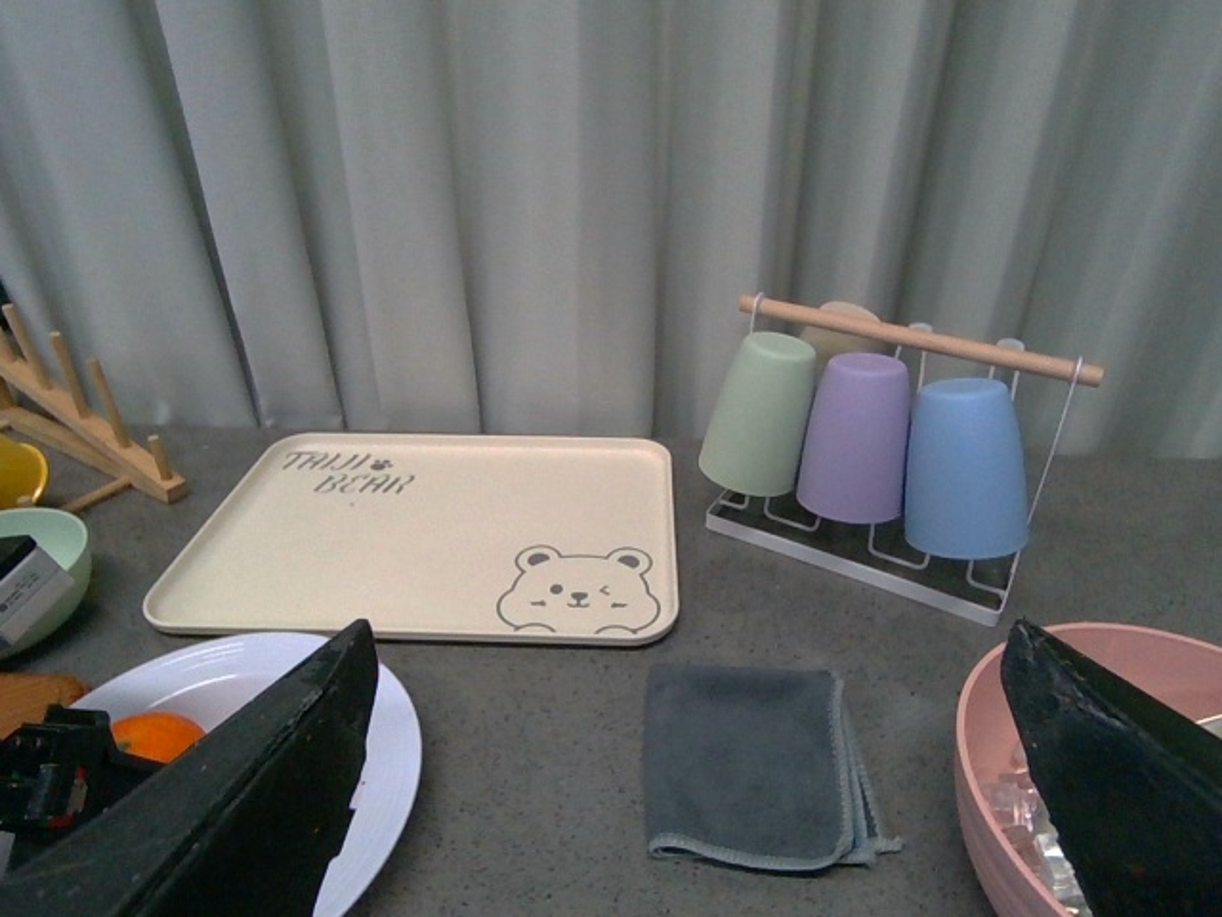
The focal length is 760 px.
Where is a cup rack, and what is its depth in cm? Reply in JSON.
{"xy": [871, 554], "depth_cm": 59.9}
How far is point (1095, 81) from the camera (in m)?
0.627
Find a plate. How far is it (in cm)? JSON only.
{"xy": [201, 682], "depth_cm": 45.1}
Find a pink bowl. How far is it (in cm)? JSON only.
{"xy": [1173, 667], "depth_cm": 38.9}
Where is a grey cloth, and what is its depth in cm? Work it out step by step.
Pixel: (757, 784)
Edges: (644, 763), (865, 774)
Size in the image = √((865 − 644)² + (774 − 763)²) = 221 px
Real size ≈ 12.3 cm
Depth = focal length × real size / size in the image = 760 × 12.3 / 221 = 42.3 cm
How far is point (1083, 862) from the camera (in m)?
0.086
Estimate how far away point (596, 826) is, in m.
0.401
